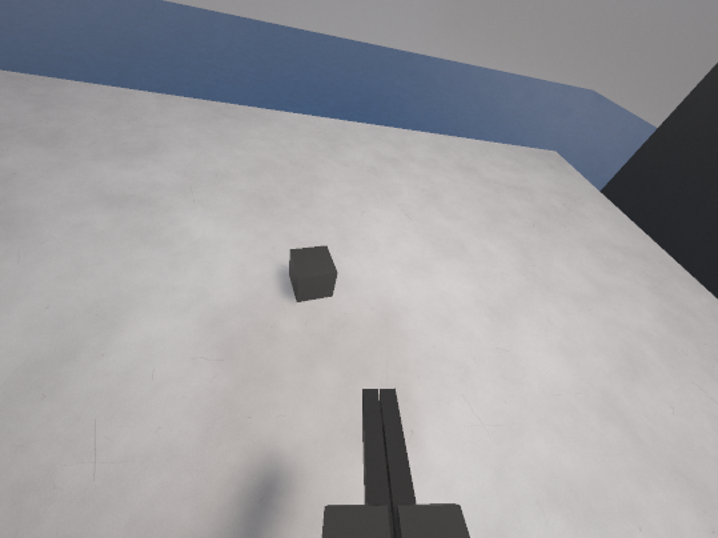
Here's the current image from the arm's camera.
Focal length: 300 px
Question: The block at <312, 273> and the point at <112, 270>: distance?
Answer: Approximately 17.3 cm.

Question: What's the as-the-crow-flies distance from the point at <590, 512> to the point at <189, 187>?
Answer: Approximately 46.6 cm.

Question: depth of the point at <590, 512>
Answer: 20.7 cm from the camera.

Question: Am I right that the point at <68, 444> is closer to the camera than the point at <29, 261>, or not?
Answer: yes

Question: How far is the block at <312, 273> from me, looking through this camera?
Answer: The depth is 25.6 cm.

